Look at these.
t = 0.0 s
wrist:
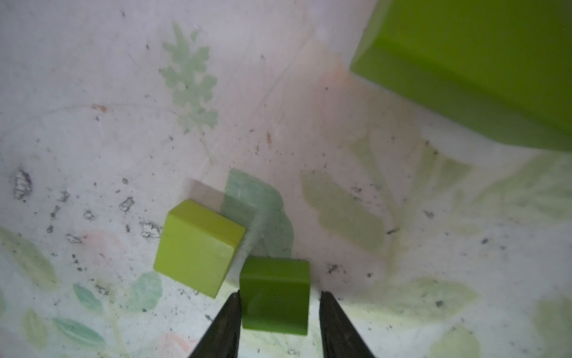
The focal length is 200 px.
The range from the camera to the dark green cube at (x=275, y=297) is 8.6 centimeters.
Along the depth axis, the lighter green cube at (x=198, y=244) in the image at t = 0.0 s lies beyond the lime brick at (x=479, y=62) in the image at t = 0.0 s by 3.9 centimeters.
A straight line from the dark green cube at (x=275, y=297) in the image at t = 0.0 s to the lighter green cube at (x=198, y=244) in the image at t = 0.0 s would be 3.9 centimeters long.
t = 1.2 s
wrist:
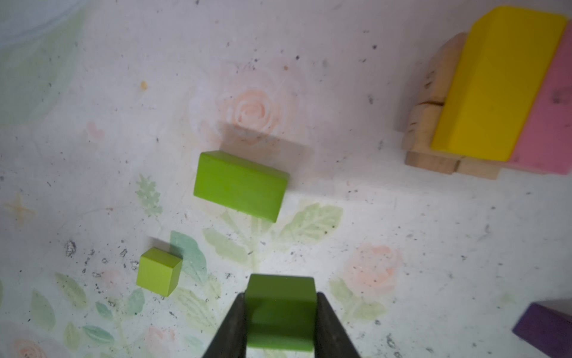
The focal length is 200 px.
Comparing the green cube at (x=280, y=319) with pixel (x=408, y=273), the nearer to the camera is the green cube at (x=280, y=319).
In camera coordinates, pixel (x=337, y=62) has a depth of 13.8 centimeters.
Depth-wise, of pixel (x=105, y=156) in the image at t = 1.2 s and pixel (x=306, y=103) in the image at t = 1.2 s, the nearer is pixel (x=306, y=103) in the image at t = 1.2 s.
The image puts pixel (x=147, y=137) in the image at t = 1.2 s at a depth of 16.5 centimeters.
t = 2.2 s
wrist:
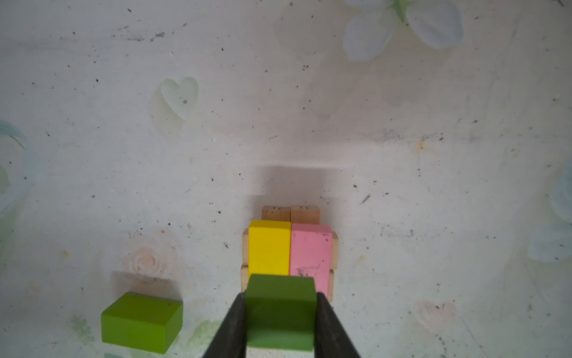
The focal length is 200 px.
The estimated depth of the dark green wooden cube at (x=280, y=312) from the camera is 8.3 centimeters.
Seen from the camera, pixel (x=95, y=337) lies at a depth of 22.2 centimeters.
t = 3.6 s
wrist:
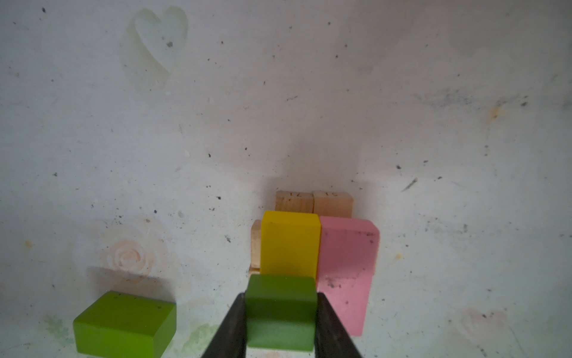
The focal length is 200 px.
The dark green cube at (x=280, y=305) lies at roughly 8.2 centimeters from the camera.
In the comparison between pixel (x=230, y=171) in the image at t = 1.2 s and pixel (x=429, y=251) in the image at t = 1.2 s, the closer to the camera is pixel (x=230, y=171) in the image at t = 1.2 s.
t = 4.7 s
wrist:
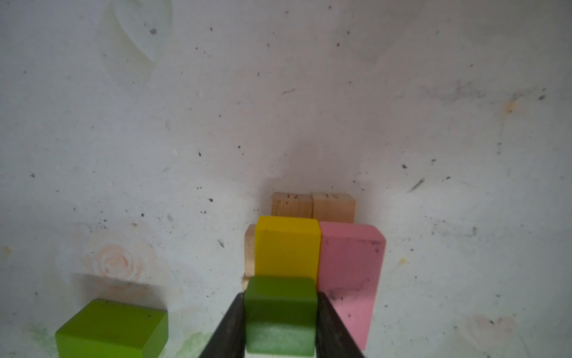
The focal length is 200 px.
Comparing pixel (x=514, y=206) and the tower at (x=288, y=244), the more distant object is pixel (x=514, y=206).
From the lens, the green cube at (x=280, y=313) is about 8.3 centimeters away.
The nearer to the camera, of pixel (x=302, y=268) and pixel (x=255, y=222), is pixel (x=302, y=268).
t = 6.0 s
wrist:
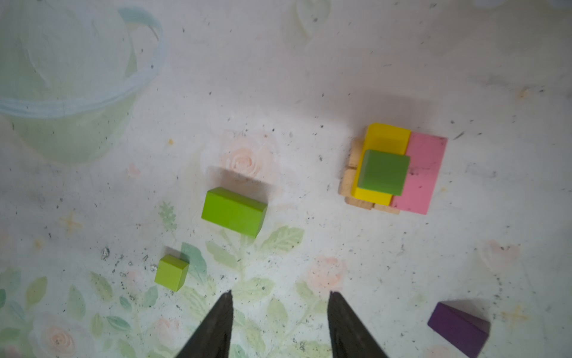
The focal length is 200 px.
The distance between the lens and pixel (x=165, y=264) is 23.7 centimeters.
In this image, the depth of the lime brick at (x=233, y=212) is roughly 20.2 centimeters.
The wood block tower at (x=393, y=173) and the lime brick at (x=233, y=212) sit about 14.6 centimeters from each other.
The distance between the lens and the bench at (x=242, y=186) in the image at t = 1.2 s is 13.3 centimeters.
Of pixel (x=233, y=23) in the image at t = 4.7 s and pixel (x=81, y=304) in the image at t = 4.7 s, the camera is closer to pixel (x=233, y=23) in the image at t = 4.7 s.
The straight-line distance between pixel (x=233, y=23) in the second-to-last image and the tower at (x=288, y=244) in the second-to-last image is 11.3 centimeters.
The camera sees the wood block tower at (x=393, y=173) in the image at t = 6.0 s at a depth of 14.8 centimeters.
